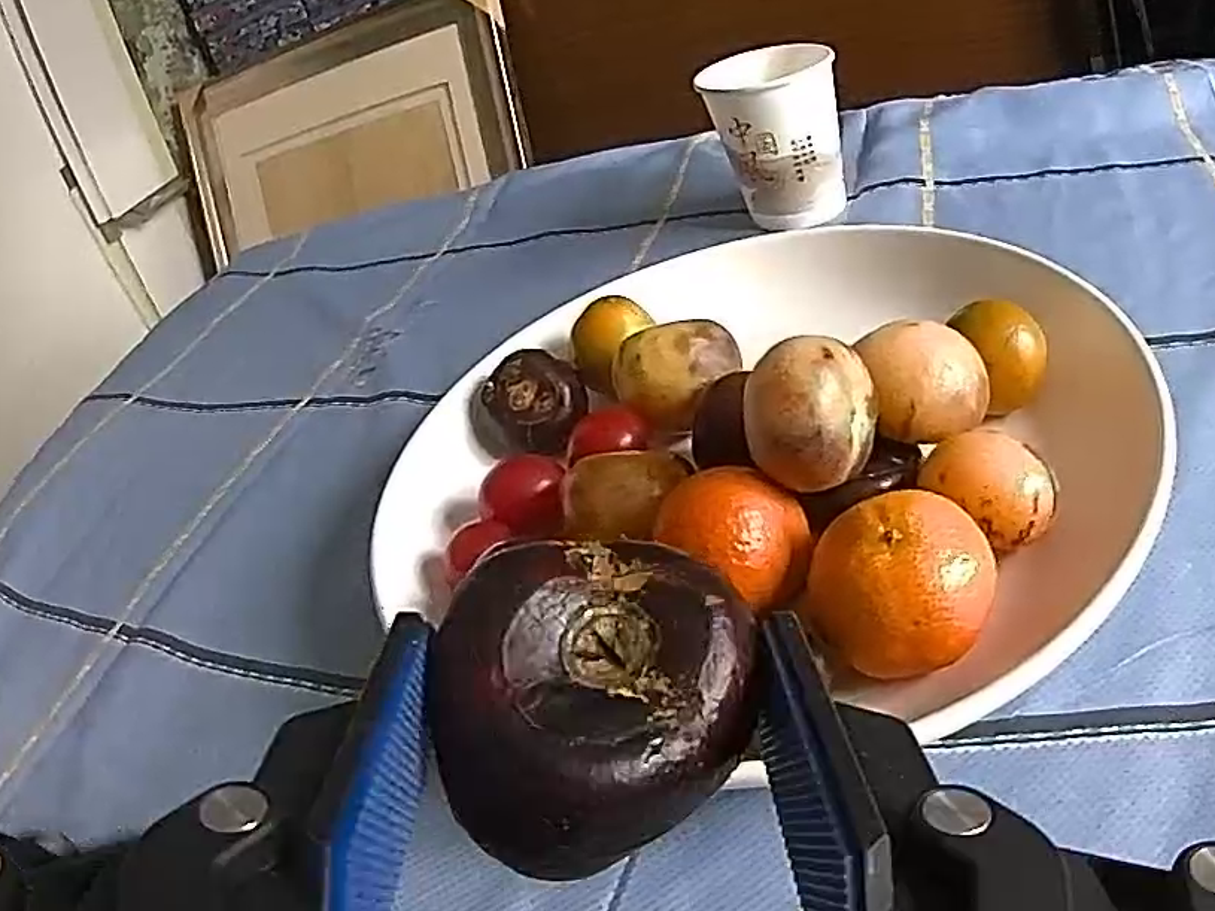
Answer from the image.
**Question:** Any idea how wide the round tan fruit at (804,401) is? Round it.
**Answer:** 4 centimetres

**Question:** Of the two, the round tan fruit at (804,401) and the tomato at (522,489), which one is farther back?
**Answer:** The tomato

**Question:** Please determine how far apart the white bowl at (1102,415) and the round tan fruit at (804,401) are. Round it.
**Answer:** 11 centimetres

